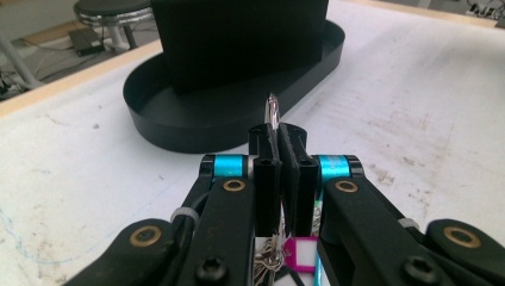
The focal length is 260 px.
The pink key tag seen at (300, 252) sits 16 centimetres from the camera.
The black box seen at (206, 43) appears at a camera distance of 27 centimetres.
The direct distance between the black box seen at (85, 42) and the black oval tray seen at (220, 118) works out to 210 centimetres.
